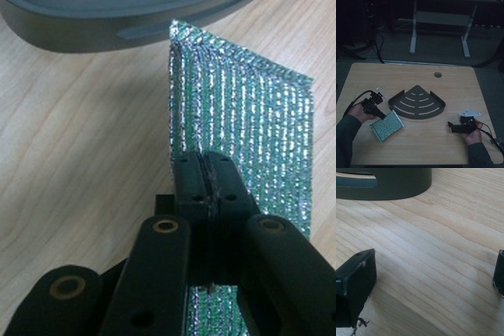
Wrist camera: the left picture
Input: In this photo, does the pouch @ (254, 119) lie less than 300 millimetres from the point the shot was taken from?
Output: Yep
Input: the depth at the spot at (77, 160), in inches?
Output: Looks like 6.1 inches.
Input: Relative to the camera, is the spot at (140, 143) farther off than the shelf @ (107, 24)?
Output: Yep
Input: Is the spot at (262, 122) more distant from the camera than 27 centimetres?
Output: Nope
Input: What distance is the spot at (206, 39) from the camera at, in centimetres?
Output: Its depth is about 12.9 centimetres.
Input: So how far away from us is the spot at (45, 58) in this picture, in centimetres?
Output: Estimated at 14.9 centimetres.
